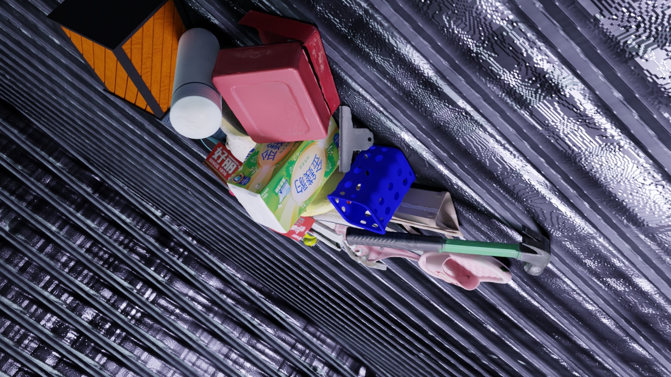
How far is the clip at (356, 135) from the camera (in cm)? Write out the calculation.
Edge pixels: (346, 105), (346, 172)
True size across the view ~ 10.4 cm
Size in pixels = 172 - 105 = 67 px
Focal length ~ 480 px
Depth = focal length * true size / size in pixels = 480 * 10.4 / 67 = 74.5 cm
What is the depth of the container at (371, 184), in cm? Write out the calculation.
Edge pixels: (395, 147), (351, 224)
True size across the view ~ 14.3 cm
Size in pixels = sqrt((395 - 351)**2 + (224 - 147)**2) = 89 px
Depth = focal length * true size / size in pixels = 480 * 14.3 / 89 = 77.1 cm
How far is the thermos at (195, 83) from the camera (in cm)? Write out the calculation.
Edge pixels: (195, 28), (195, 139)
True size across the view ~ 16.1 cm
Size in pixels = 139 - 28 = 111 px
Depth = focal length * true size / size in pixels = 480 * 16.1 / 111 = 69.6 cm
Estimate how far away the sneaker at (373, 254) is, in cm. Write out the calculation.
Edge pixels: (324, 212), (415, 260)
True size across the view ~ 20.3 cm
Size in pixels = sqrt((415 - 324)**2 + (260 - 212)**2) = 103 px
Depth = focal length * true size / size in pixels = 480 * 20.3 / 103 = 94.6 cm
